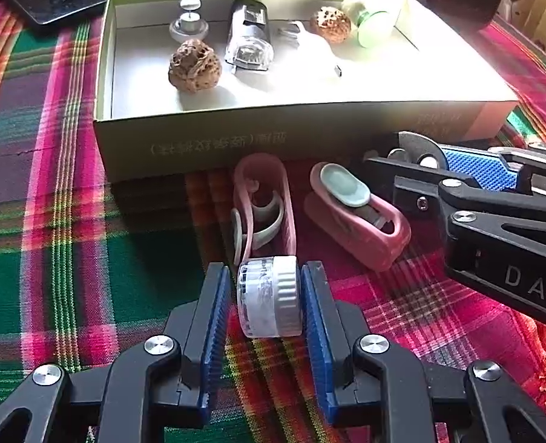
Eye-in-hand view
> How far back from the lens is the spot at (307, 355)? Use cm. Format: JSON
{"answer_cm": 12.6}
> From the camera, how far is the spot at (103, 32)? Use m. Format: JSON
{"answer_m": 0.158}
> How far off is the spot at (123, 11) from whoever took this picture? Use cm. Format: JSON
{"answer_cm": 20.8}
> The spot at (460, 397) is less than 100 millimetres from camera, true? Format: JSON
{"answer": true}
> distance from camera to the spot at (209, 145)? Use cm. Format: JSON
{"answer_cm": 14.9}
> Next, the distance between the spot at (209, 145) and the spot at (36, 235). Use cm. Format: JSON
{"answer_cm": 8.3}
